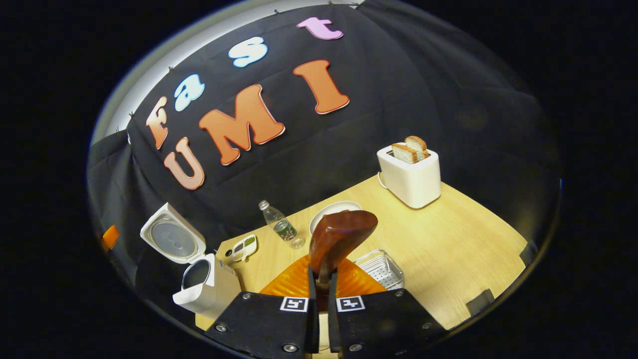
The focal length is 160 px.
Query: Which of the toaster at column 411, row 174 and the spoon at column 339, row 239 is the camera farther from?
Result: the toaster
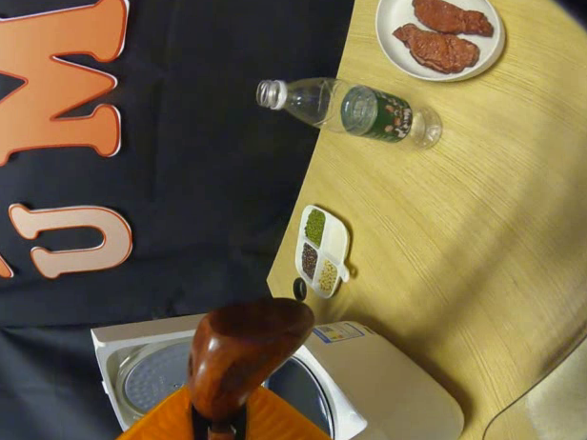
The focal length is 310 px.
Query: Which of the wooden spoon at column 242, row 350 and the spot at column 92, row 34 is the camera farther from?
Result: the spot at column 92, row 34
